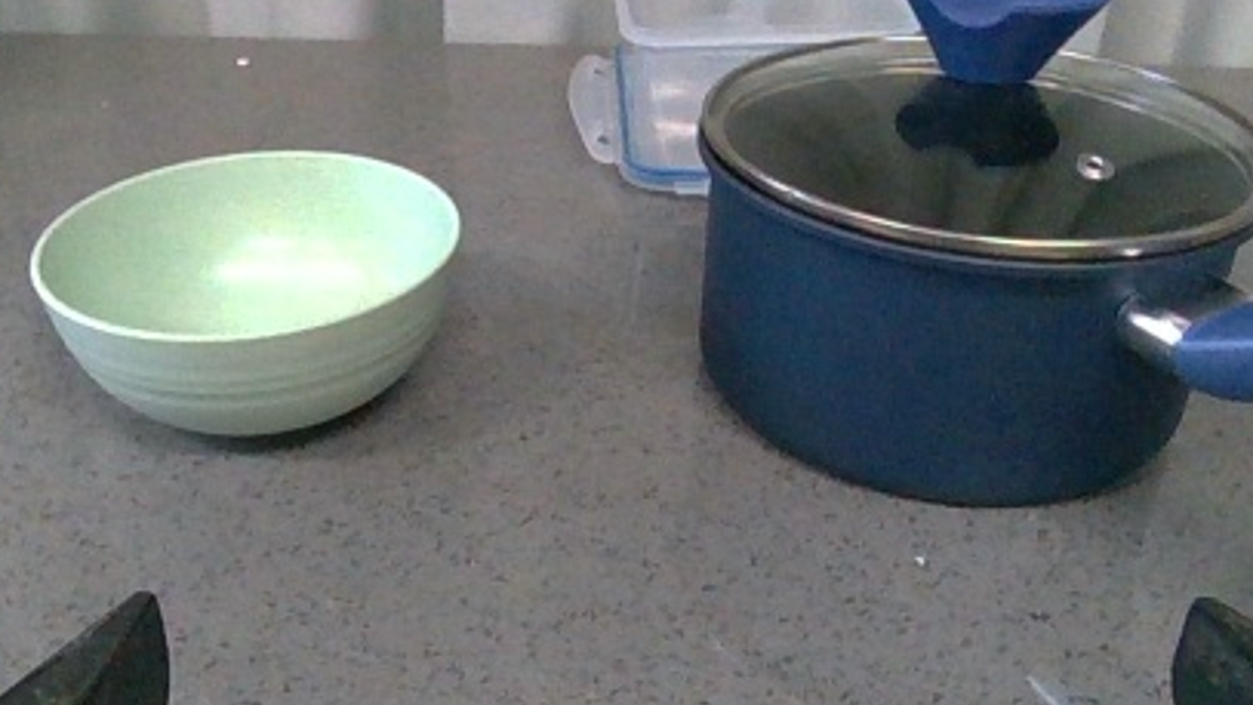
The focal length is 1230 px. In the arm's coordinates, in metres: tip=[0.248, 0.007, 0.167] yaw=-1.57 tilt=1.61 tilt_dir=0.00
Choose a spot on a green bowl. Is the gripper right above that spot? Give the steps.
Green bowl: at (250, 284)
Where the gripper would land: below the image
Gap right in the image ≈ -0.120 m
Gap up in the image ≈ 0.331 m
Image right, in the arm's axes = (cos(yaw), sin(yaw)) = (cos(-1.57), sin(-1.57)) = (0.001, -1.000)
Image up, in the arm's axes = (-sin(yaw), cos(yaw)) = (1.000, 0.001)
Move = gap right · image right + gap up · image up = -0.120 · (0.001, -1.000) + 0.331 · (1.000, 0.001) = (0.331, 0.120) m
Goal = tip + move = (0.248, 0.007) + (0.331, 0.120) = (0.579, 0.127) m
Length of the move = √(0.331² + 0.120²) = 0.352 m
Lined up (within 0.02 m)? 0.352 ≥ 0.02, so no
